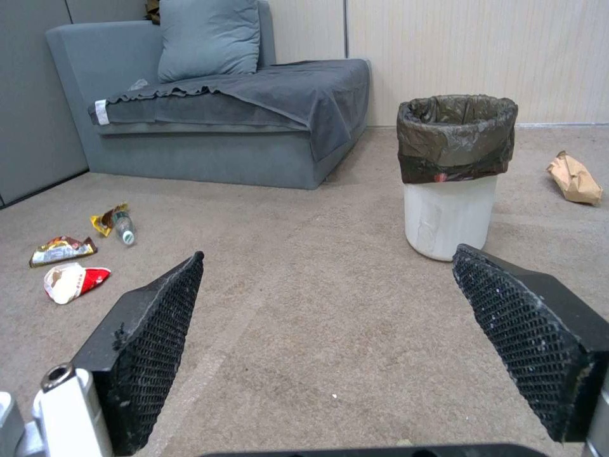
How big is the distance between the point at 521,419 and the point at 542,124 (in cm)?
137.7

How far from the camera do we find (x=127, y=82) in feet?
5.405

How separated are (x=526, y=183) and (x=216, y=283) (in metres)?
0.965

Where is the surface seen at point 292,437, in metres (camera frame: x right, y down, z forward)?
(-0.014, 0.213, 0.436)

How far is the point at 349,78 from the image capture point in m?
1.242

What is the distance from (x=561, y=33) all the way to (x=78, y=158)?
2265mm

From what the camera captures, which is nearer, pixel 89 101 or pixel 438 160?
pixel 438 160

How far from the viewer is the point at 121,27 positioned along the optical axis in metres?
1.644

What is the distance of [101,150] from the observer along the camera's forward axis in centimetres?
154.7

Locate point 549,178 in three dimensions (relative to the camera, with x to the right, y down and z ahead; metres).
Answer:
(0.792, -0.134, 0.991)

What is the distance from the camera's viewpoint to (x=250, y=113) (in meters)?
1.119

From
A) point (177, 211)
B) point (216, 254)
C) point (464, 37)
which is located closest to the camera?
point (216, 254)

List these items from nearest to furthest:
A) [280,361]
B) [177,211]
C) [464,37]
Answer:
[280,361] < [177,211] < [464,37]

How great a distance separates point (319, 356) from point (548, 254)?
0.562 m

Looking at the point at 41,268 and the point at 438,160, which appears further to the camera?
the point at 41,268

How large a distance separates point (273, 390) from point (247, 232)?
46.7cm

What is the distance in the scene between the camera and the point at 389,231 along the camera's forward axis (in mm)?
849

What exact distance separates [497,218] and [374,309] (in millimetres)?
461

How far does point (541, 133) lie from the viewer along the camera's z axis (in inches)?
52.48

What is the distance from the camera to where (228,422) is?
45.9cm

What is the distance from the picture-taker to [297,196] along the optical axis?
1.128m

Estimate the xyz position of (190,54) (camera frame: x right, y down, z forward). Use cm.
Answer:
(-58.7, -70.1, 161.9)

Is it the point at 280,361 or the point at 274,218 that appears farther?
the point at 274,218
